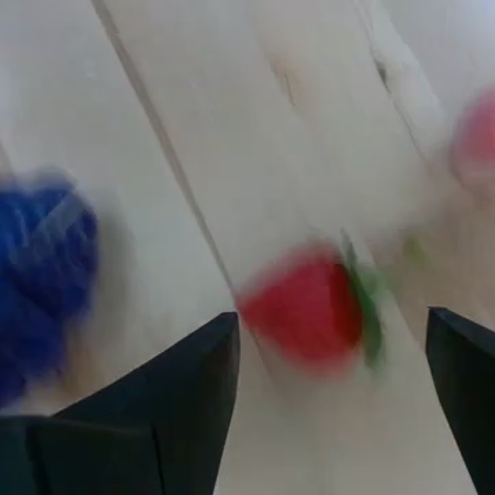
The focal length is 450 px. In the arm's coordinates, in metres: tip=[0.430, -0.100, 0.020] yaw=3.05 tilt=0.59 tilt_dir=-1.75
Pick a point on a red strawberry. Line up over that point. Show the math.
Red strawberry: pixel (310, 311)
Spot straight below the gripper: (326, 331)
Offset right in the image: about -0.005 m
Offset up in the image: about 0.006 m
Image right, in the arm's axes = (cos(yaw), sin(yaw)) = (cos(3.05), sin(3.05)) = (-0.996, 0.091)
Image up, in the arm's axes = (-sin(yaw), cos(yaw)) = (-0.091, -0.996)
Move = offset right * image right + offset up * image up = -0.005 * (-0.996, 0.091) + 0.006 * (-0.091, -0.996) = (0.004, -0.006) m
Goal = tip + move = (0.430, -0.100) + (0.004, -0.006) = (0.434, -0.106) m
Length of the move = sqrt(0.004^2 + (-0.006)^2) = 0.007 m
Lined up before moving (within 0.02 m)? 0.007 < 0.02, so yes
